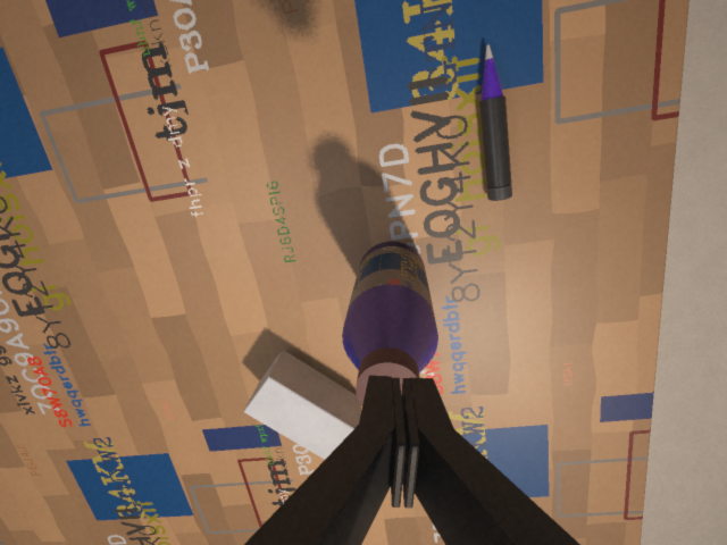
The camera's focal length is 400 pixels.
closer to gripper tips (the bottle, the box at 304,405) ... bottle
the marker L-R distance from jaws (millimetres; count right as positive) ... +75
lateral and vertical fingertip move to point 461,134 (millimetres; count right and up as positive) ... (+56, +68)
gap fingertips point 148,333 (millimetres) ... 334
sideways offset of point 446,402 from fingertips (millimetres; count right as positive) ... +62
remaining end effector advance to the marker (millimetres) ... 201
